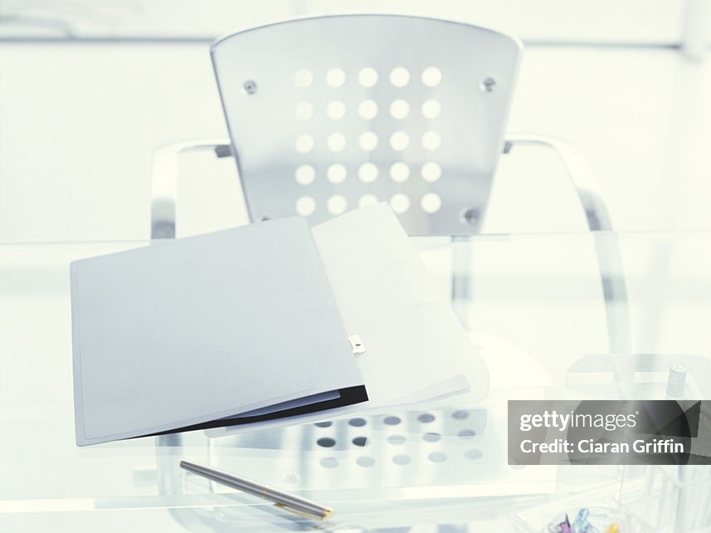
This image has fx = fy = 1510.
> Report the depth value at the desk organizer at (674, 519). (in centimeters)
117.8 cm or so.
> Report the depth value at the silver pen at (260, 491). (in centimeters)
123.3 cm or so.
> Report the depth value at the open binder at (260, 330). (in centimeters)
130.3 cm or so.
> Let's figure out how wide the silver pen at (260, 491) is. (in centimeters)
My estimate is 0.9 cm.
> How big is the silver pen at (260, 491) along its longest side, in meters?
I'd guess 0.129 m.
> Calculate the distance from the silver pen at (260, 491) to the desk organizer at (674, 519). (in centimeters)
Around 33.3 cm, point to point.
